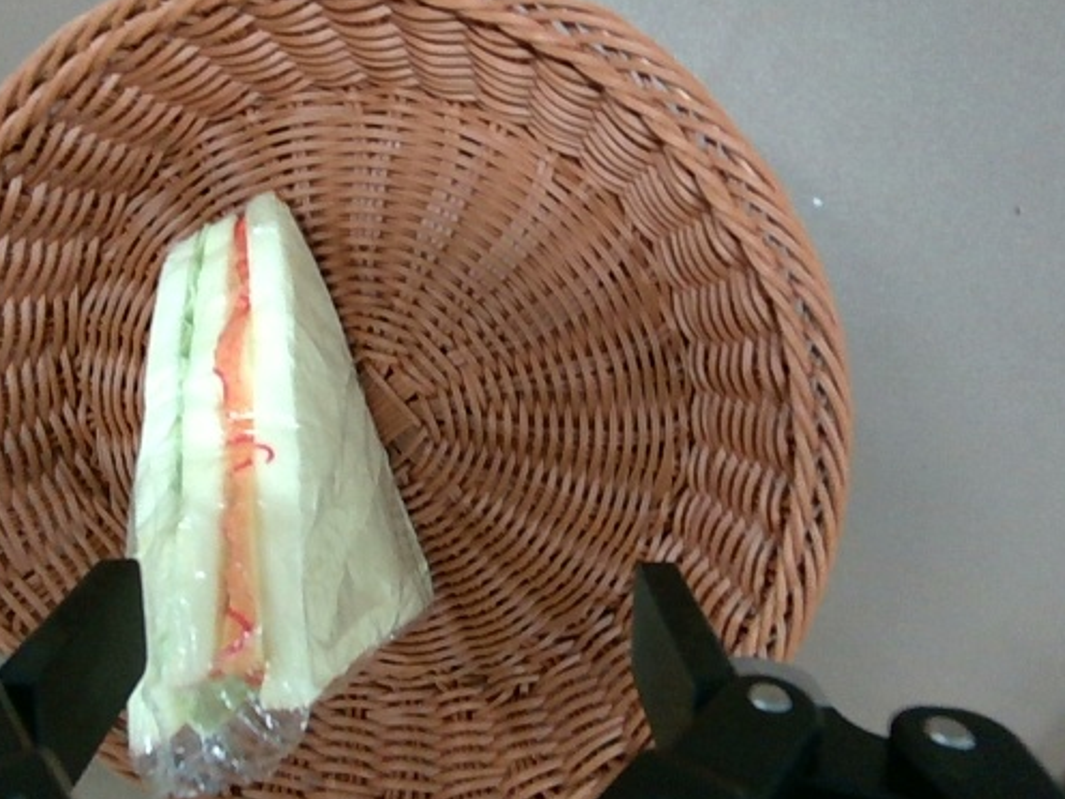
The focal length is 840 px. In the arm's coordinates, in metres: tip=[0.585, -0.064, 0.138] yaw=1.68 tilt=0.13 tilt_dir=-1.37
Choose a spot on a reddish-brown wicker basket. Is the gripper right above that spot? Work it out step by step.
Reddish-brown wicker basket: pixel (668, 342)
Spot straight below the gripper: (464, 398)
Error right in the picture ≈ 0.068 m
Error up in the picture ≈ 0.020 m
Picture right, in the arm's axes = (cos(yaw), sin(yaw)) = (cos(1.68), sin(1.68)) = (-0.109, 0.994)
Picture up, in the arm's axes = (-sin(yaw), cos(yaw)) = (-0.994, -0.109)
Move = error right * picture right + error up * picture up = 0.068 * (-0.109, 0.994) + 0.020 * (-0.994, -0.109) = (-0.027, 0.065) m
Target = tip + move = (0.585, -0.064) + (-0.027, 0.065) = (0.558, 0.001) m
Distance to move = sqrt((-0.027)^2 + 0.065^2) = 0.070 m
Lined up (within 0.02 m)? 0.070 >= 0.02, so no
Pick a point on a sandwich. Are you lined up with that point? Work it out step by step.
Sandwich: pixel (269, 477)
Spot straight below the gripper: (464, 398)
Error right in the picture ≈ -0.041 m
Error up in the picture ≈ 0.000 m
Picture right, in the arm's axes = (cos(yaw), sin(yaw)) = (cos(1.68), sin(1.68)) = (-0.109, 0.994)
Picture up, in the arm's axes = (-sin(yaw), cos(yaw)) = (-0.994, -0.109)
Move = error right * picture right + error up * picture up = -0.041 * (-0.109, 0.994) + 0.000 * (-0.994, -0.109) = (0.004, -0.041) m
Target = tip + move = (0.585, -0.064) + (0.004, -0.041) = (0.589, -0.105) m
Distance to move = sqrt(0.004^2 + (-0.041)^2) = 0.041 m
Lined up (within 0.02 m)? 0.041 >= 0.02, so no
